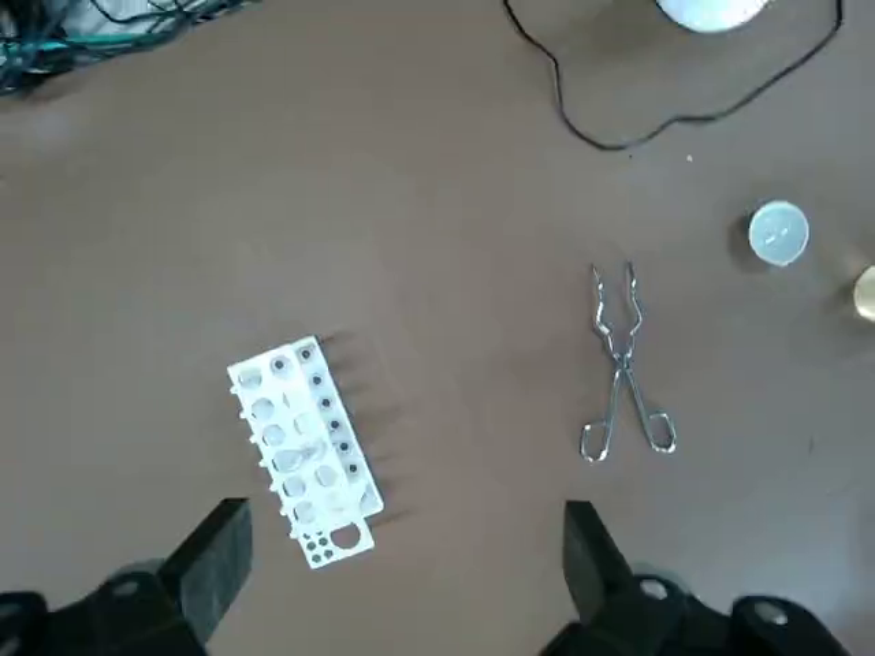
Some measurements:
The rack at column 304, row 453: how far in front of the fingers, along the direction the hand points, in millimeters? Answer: 360 millimeters
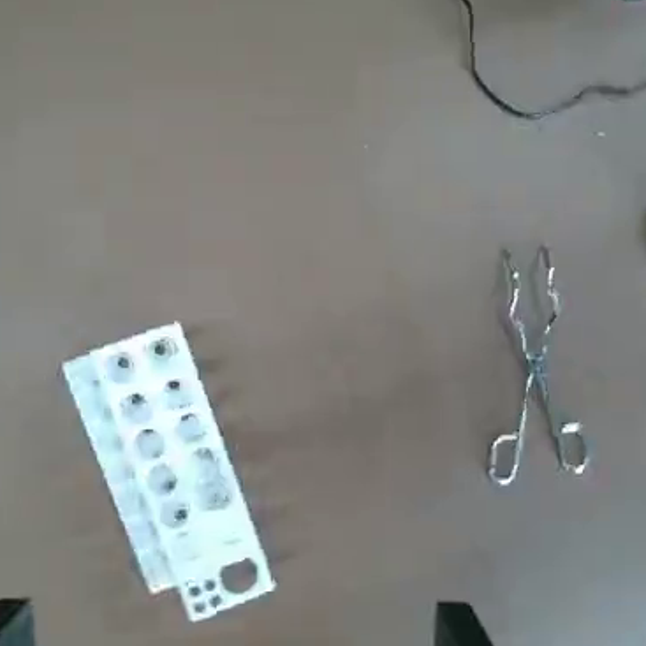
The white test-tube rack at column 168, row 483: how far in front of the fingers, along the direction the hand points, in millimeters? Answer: 354 millimeters
